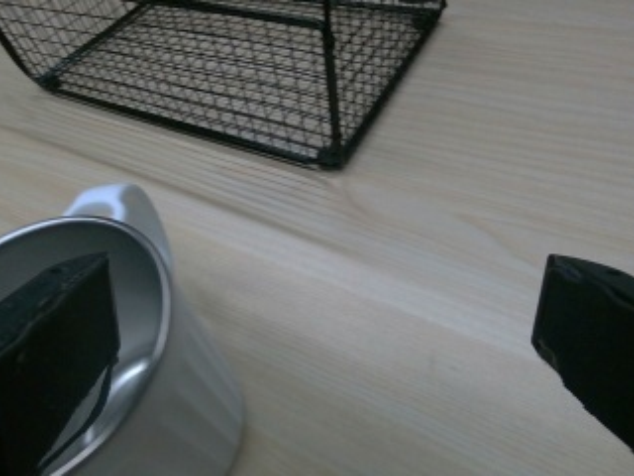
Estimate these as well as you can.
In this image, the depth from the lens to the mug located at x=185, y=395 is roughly 5 inches.
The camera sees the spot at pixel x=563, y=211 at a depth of 10 inches.
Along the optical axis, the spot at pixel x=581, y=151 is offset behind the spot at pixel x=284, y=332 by 2 inches.
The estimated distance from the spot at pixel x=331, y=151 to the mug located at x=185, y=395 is 7 inches.
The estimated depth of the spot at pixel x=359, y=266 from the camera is 9 inches.
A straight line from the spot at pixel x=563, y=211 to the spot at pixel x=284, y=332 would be 7 inches long.
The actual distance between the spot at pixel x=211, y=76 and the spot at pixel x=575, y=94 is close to 11 inches.
